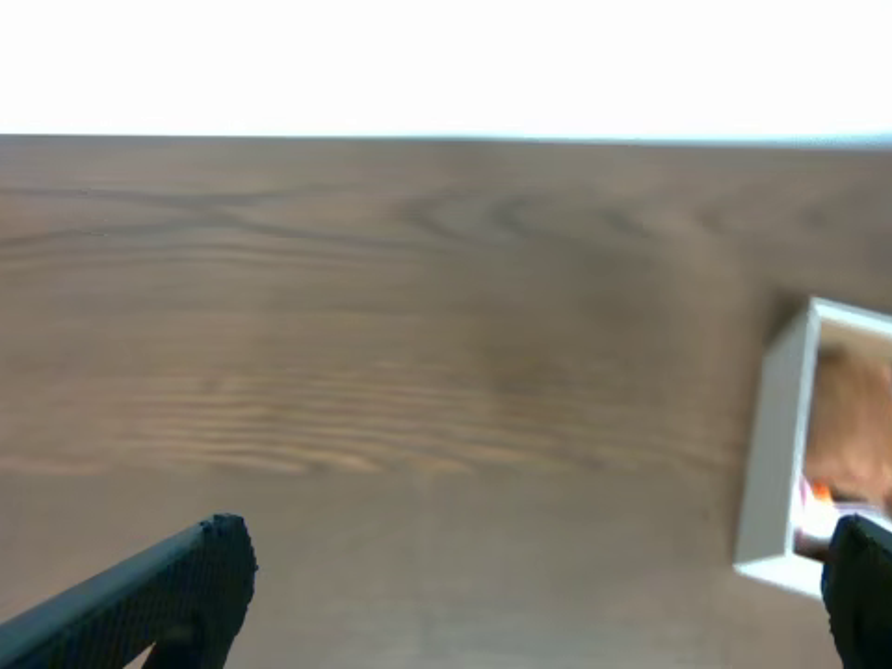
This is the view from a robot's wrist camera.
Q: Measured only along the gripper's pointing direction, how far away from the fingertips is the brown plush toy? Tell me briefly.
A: 273 mm more.
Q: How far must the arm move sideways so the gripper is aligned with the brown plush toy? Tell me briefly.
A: About 231 mm to the right, I think.
